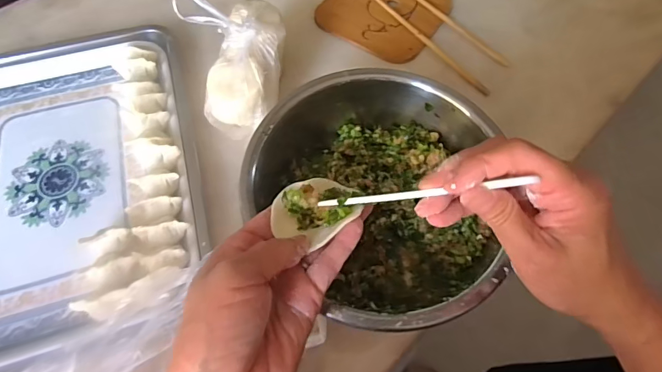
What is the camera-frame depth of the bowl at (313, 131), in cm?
38.8
